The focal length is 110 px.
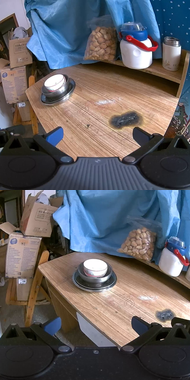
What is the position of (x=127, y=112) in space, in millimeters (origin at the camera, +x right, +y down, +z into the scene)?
(93, 51, 301)

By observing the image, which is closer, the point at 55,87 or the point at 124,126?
the point at 124,126

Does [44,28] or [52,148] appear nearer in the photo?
[52,148]

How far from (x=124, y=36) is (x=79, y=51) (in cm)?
38.8

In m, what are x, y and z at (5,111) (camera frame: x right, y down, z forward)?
(-1.597, 0.250, 1.417)

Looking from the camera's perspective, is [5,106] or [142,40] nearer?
[142,40]

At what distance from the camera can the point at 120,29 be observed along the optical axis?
1.044 feet

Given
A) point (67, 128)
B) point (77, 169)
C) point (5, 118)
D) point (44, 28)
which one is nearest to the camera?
point (77, 169)

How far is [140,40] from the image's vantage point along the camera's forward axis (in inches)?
11.07

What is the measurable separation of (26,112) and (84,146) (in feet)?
2.600

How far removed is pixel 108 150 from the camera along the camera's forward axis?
0.229 m

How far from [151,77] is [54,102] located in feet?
1.312

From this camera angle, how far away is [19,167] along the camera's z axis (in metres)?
0.037

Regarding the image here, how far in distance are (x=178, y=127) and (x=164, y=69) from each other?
39.3 centimetres

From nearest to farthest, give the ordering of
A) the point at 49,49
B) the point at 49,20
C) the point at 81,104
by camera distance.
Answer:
the point at 81,104 < the point at 49,20 < the point at 49,49

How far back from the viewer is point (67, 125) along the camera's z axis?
12.49 inches

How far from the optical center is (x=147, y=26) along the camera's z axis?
0.278 metres

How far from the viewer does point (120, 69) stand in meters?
0.502

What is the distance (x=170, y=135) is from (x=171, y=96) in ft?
1.376

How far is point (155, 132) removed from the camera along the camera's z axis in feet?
0.754

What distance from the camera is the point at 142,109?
0.297m

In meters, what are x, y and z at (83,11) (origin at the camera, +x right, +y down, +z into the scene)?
(-0.059, -0.403, 0.406)

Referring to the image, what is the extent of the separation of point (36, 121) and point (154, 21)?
41.20 inches
